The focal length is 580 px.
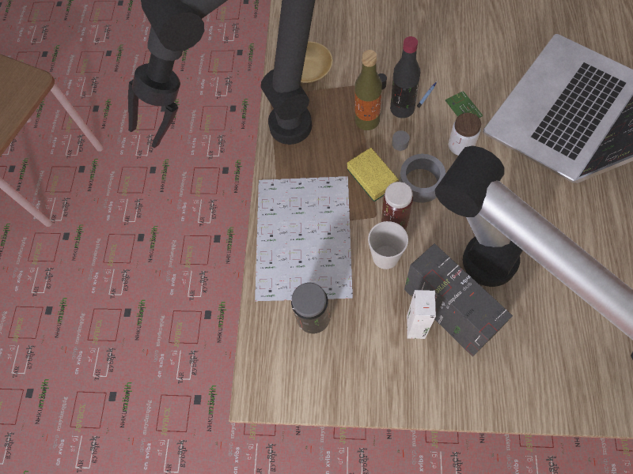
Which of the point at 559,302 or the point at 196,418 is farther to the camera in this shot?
the point at 196,418

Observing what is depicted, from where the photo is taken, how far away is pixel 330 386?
116.6 cm

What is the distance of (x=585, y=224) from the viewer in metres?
1.27

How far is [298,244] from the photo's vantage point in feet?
4.23

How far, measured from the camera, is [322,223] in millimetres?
1307

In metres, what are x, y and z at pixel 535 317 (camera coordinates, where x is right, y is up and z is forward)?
(0.453, -0.166, 1.196)

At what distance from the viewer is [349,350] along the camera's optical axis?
1193 mm

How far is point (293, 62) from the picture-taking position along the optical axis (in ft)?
3.84

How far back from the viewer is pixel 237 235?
224.6 centimetres

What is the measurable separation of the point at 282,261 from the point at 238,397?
11.98 inches

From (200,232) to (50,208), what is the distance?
640mm

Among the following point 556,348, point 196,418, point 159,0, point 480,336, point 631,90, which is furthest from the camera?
point 196,418

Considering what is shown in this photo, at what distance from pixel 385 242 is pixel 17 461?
5.115ft

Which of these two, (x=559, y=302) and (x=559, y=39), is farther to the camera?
(x=559, y=39)

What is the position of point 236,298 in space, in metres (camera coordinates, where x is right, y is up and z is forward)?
(-0.298, -0.228, 2.145)

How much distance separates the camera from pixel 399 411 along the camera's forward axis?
113.9 centimetres

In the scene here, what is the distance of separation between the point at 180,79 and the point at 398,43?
1355 millimetres

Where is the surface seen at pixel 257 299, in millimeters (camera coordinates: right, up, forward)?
(-127, -134, 1245)

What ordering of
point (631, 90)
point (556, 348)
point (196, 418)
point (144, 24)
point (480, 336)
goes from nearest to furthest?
point (480, 336) → point (556, 348) → point (631, 90) → point (196, 418) → point (144, 24)

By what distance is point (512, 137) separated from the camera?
1.35 meters

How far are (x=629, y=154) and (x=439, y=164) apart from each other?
37.7 cm

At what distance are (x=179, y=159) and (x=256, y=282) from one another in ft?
4.23
